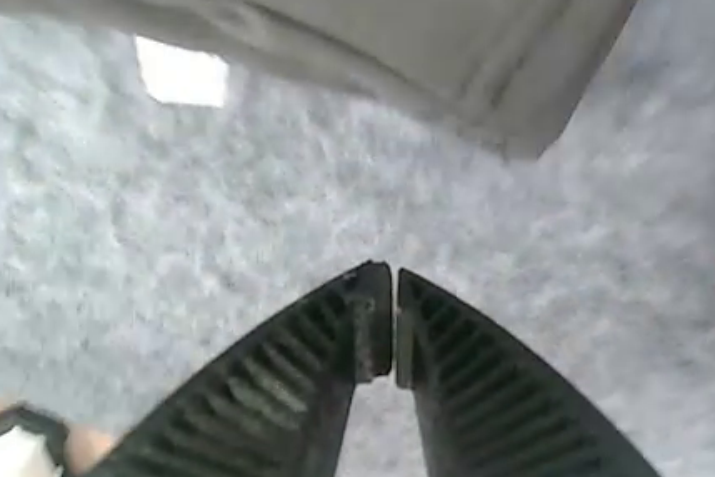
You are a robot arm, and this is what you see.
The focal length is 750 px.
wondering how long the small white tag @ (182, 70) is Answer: 20 mm.
